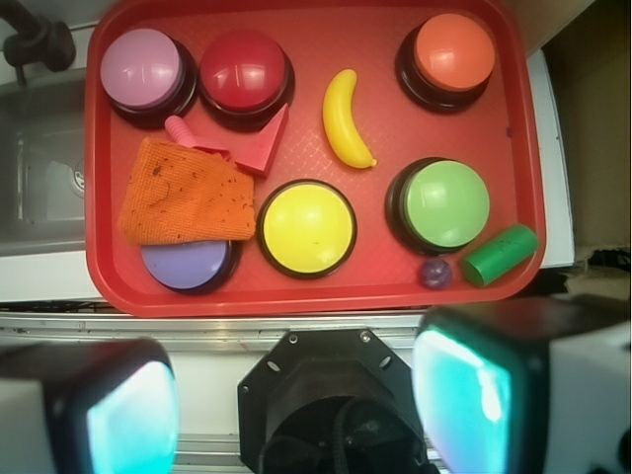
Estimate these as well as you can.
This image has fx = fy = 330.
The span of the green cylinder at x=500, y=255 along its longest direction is 7.3 centimeters.
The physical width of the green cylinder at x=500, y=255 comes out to 3.0 centimeters.
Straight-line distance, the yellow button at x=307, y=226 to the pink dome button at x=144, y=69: 19.4 centimeters.
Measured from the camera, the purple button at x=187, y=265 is 25.9 centimeters away.
